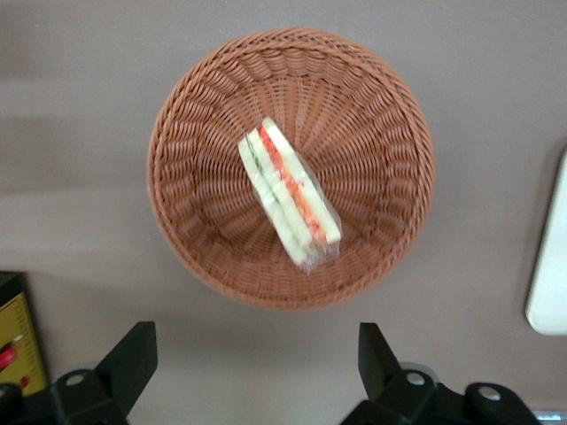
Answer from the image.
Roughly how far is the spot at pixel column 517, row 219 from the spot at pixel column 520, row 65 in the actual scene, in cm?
17.7 centimeters.
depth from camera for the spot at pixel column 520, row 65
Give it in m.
0.365 meters.
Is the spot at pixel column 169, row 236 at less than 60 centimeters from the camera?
Yes.
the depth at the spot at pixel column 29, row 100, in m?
0.379 meters.
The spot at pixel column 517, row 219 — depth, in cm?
42.0 centimeters.
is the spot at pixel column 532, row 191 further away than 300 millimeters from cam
Yes.
